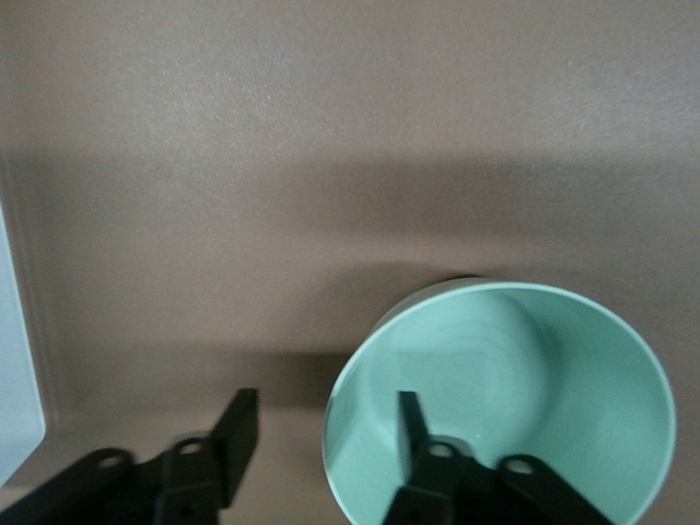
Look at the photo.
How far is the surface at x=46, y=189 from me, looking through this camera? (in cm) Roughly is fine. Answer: Approximately 17 cm.
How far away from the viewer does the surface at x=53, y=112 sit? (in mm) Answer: Estimated at 164 mm.
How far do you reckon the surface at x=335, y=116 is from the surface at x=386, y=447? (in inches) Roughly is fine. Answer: Just about 6 in.
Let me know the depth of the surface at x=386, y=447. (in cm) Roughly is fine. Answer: Estimated at 19 cm.
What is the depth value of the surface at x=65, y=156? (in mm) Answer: I'd say 169 mm.
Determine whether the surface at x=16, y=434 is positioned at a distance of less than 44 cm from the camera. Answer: yep
